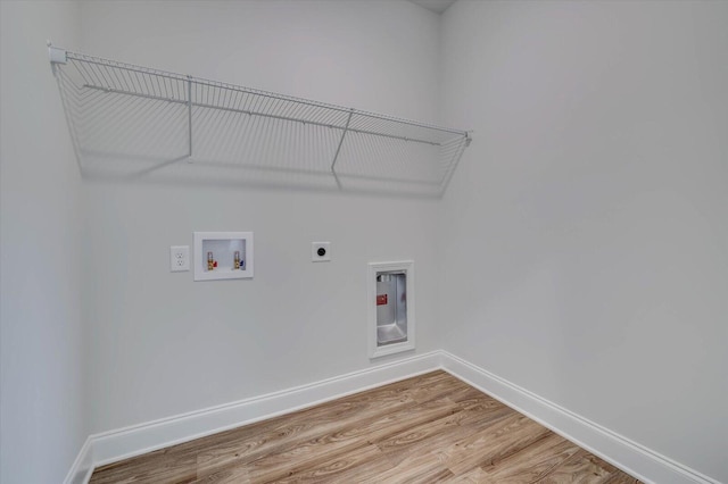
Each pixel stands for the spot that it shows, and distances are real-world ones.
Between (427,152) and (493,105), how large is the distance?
0.52m

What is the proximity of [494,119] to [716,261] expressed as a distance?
126 cm

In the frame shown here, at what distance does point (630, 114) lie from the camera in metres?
1.31

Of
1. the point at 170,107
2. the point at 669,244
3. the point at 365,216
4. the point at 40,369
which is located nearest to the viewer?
the point at 40,369

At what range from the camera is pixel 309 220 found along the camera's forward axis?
183 centimetres

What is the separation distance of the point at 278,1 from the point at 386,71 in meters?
0.76

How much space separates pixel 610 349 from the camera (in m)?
1.39

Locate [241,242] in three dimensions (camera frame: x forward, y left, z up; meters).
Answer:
(1.65, 0.66, 0.00)

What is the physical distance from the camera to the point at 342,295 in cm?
195

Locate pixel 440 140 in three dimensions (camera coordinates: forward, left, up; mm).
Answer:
(2260, -571, 757)

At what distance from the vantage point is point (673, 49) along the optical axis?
3.88 ft

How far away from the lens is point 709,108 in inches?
43.5

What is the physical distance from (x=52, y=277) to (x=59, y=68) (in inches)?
31.4

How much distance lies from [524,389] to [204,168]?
215cm

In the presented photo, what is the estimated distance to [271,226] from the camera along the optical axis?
172 cm

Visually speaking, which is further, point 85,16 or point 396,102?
point 396,102

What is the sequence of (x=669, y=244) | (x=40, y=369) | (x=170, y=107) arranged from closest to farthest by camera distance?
(x=40, y=369) → (x=669, y=244) → (x=170, y=107)

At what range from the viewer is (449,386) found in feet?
6.79

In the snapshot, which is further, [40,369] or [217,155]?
[217,155]

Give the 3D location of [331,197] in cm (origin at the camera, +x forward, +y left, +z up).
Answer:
(189, 20, 28)

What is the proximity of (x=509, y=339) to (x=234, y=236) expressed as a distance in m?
1.71

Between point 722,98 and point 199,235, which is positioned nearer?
point 722,98

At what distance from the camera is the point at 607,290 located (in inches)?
54.9
